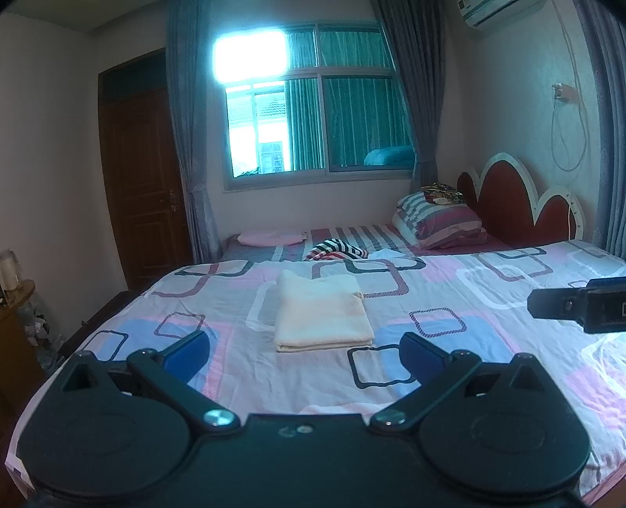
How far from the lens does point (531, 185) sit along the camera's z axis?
4.179 ft

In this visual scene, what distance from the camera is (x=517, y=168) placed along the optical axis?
4.510 ft

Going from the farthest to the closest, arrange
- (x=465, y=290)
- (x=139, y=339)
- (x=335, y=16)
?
(x=335, y=16), (x=465, y=290), (x=139, y=339)

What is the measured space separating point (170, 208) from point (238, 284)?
185.3cm

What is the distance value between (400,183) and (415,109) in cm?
65.9

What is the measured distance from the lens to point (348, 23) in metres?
1.822

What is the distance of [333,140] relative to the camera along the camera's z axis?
226.7 centimetres

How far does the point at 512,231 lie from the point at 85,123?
358.1 cm

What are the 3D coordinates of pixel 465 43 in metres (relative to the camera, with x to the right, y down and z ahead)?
(1.334, -1.845, 1.596)

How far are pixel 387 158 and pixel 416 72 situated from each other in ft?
2.700

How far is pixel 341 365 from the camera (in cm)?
46.5

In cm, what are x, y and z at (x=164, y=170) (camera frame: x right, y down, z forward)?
(-119.7, -80.8, 217.0)

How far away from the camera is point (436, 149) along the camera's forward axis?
213.2cm

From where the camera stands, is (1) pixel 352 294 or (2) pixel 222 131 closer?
(1) pixel 352 294

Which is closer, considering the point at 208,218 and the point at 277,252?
the point at 277,252

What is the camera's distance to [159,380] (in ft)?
0.241

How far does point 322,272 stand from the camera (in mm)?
858

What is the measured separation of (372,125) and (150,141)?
1913mm

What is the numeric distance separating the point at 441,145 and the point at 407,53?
2.807 feet

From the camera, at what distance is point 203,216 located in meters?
2.213

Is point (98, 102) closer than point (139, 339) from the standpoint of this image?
No

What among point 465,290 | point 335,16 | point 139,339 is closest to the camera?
point 139,339

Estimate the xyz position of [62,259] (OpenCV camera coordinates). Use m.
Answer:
(-1.967, -0.049, 1.738)
